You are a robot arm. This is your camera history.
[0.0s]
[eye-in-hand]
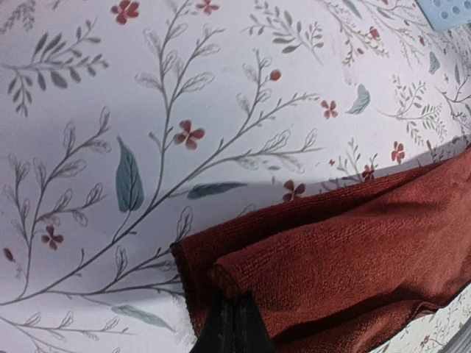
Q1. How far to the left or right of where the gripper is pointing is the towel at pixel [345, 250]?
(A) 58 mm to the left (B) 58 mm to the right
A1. (B) 58 mm to the right

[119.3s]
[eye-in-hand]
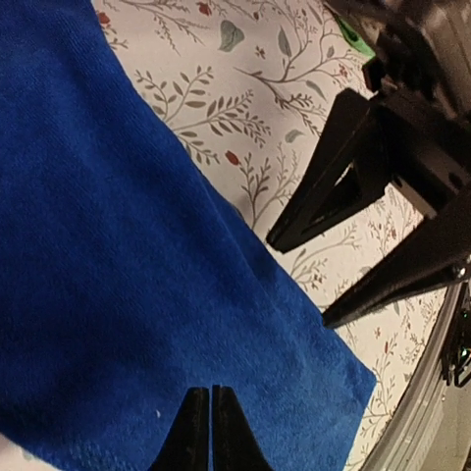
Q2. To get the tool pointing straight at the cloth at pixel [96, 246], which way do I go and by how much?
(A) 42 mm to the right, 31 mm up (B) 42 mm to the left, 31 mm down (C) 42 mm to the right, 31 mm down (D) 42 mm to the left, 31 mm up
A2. (D) 42 mm to the left, 31 mm up

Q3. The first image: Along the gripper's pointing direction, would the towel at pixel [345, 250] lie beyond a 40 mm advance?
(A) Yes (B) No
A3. (B) No

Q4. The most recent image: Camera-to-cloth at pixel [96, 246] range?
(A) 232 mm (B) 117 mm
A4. (B) 117 mm

